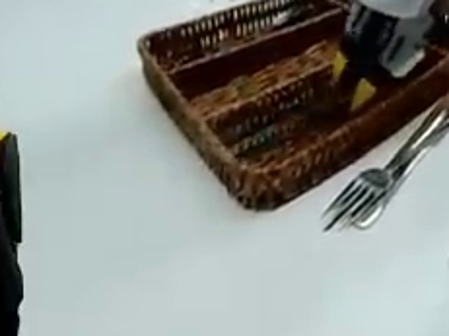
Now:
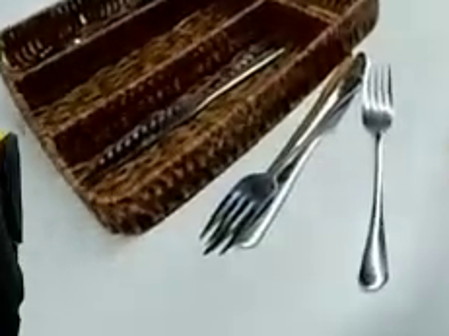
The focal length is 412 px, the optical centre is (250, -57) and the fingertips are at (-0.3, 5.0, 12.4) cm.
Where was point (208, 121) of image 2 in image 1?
[335, 125]
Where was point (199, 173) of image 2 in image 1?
[326, 165]
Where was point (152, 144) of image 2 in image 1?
[287, 139]
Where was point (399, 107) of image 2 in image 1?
out of view
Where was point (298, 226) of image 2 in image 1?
[405, 215]
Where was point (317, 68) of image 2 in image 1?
[428, 94]
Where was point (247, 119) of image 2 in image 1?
[367, 127]
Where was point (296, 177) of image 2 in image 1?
[406, 177]
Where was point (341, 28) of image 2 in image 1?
out of view
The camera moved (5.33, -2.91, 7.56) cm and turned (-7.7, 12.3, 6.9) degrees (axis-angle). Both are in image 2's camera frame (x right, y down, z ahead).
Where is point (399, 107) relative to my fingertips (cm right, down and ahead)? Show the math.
In image 1: out of view, so can't triangulate
Estimated depth: about 32.2 cm
Right of the camera: about 13.0 cm
Down from the camera: about 14.3 cm
From the fingertips = (right, down, depth) - fingertips = (13.0, 14.3, 32.2) - (-0.3, 5.0, 12.4) = (13.3, 9.3, 19.8) cm
Between the fingers? no
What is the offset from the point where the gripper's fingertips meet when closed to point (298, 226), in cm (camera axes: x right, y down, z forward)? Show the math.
In image 1: (405, 215)
Lens distortion: noticeable, but triangulation still works here
Without the rotation = (405, 215) rotated by (7.7, -12.3, -6.9) degrees = (327, 116)
Disparity in y = 116 - 226 = -110 px
Pixels from centre = 116 - (-57) = 173 px
Depth = (focal length * move down - pixels from centre * move ahead) / disparity = (412 * (-2.91) - 173 * 7.56) / (-110) = (-1198.92 - 1307.88) / (-110) = -2506.8 / (-110) = 22.8 cm
Right of the camera: about 3.2 cm
Down from the camera: about 19.0 cm
From the fingertips = (right, down, depth) - fingertips = (3.2, 19.0, 22.8) - (-0.3, 5.0, 12.4) = (3.5, 14.0, 10.4) cm
Between the fingers? no
